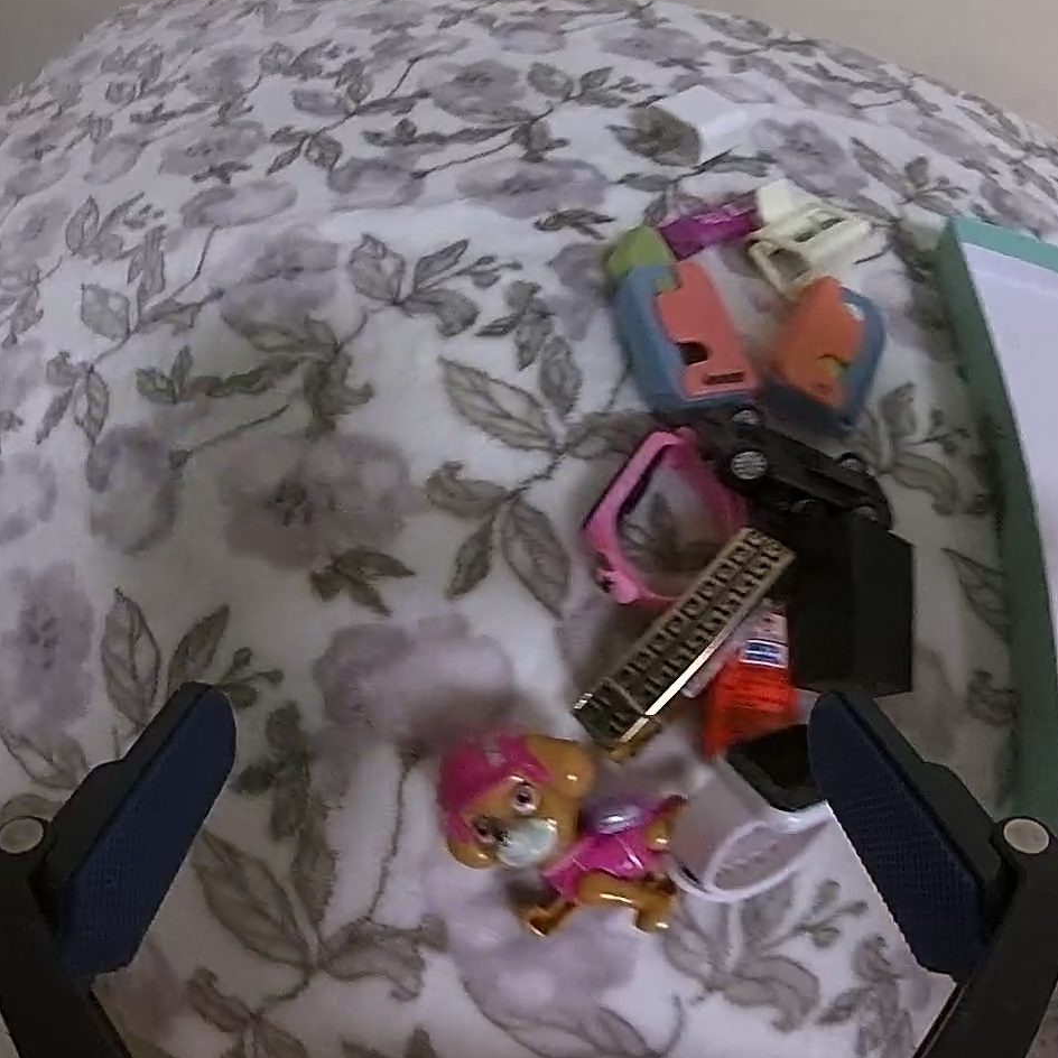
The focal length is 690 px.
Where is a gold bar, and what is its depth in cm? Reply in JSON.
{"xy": [688, 638], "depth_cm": 19.4}
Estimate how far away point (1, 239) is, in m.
0.34
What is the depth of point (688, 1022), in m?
0.16
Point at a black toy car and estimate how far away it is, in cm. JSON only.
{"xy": [795, 464], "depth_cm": 21.7}
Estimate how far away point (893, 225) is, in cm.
31.3
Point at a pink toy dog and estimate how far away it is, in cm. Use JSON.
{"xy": [559, 828], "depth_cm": 16.8}
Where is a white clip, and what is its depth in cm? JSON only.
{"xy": [800, 246], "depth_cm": 26.4}
